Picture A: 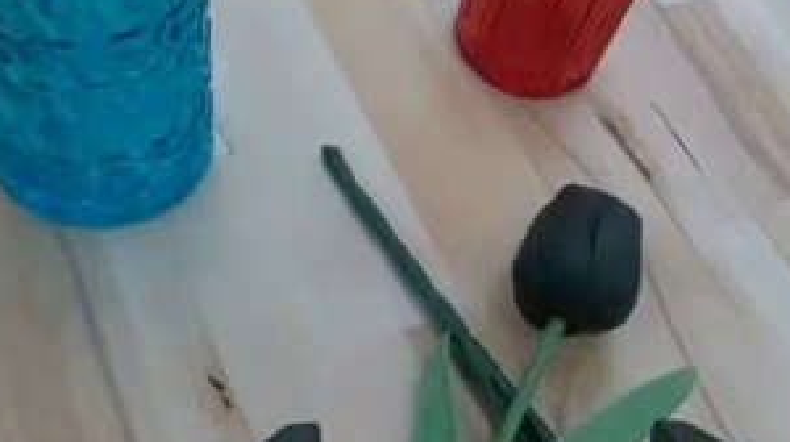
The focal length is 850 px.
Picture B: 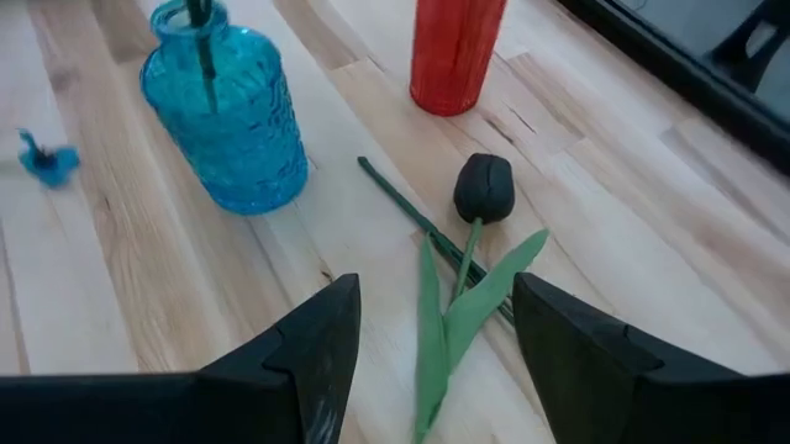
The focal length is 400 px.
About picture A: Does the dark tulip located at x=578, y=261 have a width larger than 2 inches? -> nope
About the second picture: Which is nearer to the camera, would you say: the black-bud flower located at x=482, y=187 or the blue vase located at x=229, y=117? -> the blue vase
